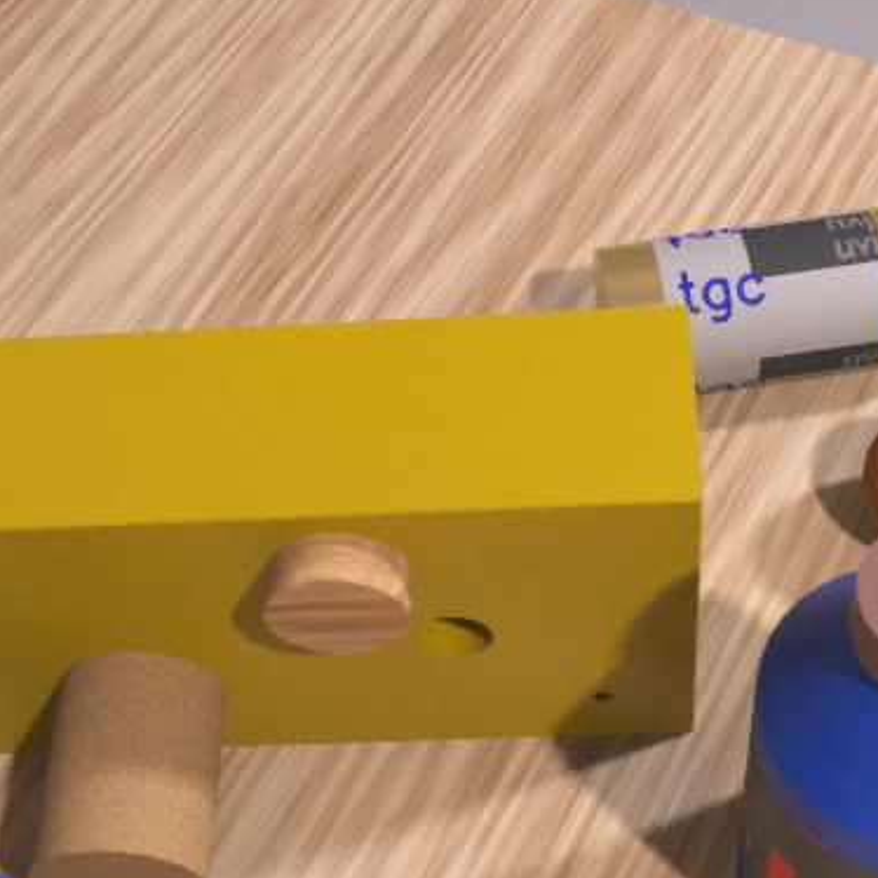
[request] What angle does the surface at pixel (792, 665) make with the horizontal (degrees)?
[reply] 57
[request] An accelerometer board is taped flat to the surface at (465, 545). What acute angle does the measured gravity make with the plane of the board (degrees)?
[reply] 0
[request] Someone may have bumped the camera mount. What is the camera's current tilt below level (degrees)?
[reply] 53
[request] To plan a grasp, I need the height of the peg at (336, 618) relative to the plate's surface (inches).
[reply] 0.4
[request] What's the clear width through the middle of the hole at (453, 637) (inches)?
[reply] 0.7
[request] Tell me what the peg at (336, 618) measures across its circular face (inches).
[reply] 1.2
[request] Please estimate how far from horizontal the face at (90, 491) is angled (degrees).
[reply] 0
